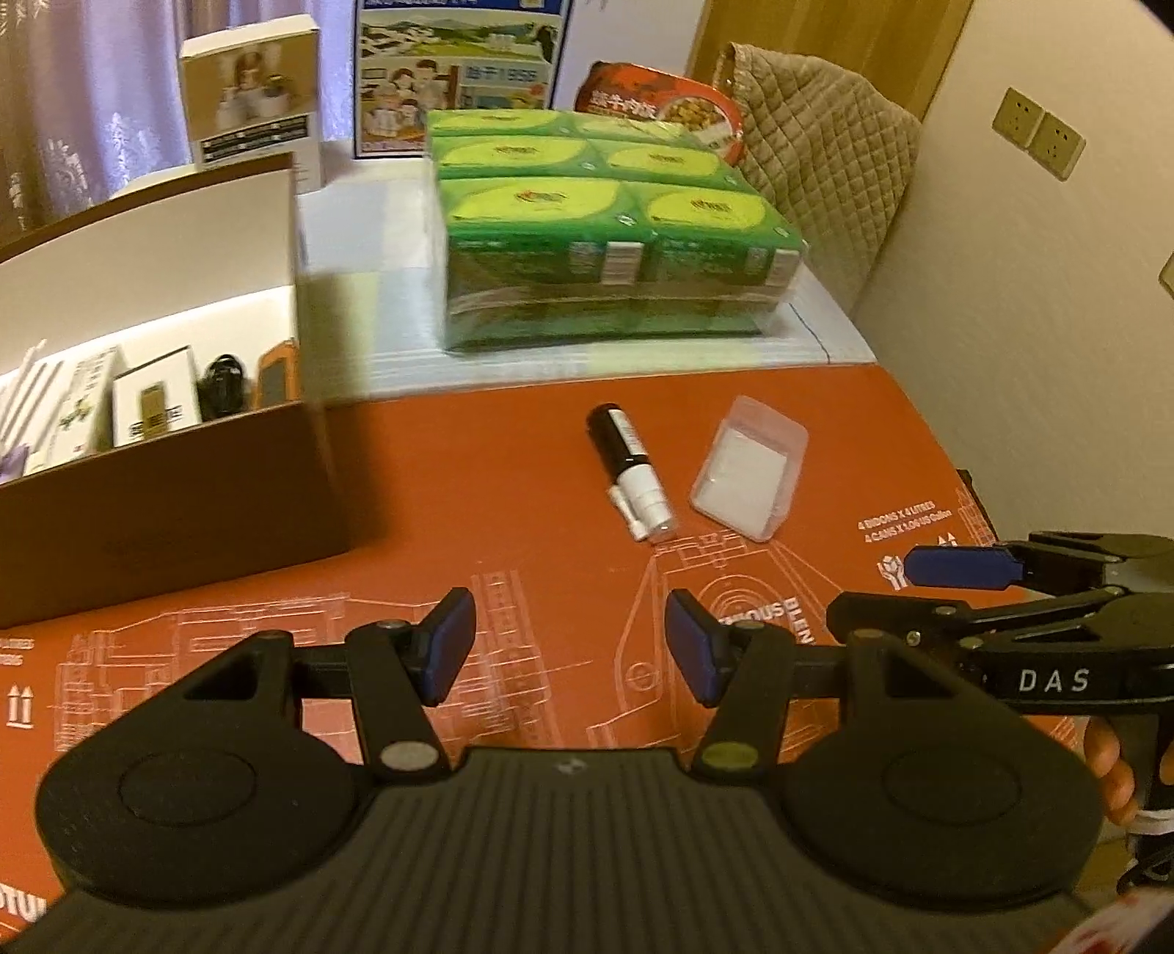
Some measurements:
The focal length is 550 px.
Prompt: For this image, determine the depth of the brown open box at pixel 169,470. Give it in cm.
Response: 16.8 cm.

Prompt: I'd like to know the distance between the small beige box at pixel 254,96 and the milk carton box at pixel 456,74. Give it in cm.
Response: 21.8 cm or so.

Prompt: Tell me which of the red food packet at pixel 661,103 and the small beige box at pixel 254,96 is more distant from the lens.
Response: The red food packet.

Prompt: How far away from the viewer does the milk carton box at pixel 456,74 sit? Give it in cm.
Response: The camera is 46.8 cm from the milk carton box at pixel 456,74.

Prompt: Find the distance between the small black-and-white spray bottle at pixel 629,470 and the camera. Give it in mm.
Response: 313 mm from the camera.

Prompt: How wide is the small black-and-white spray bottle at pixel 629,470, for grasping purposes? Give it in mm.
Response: 26 mm, roughly.

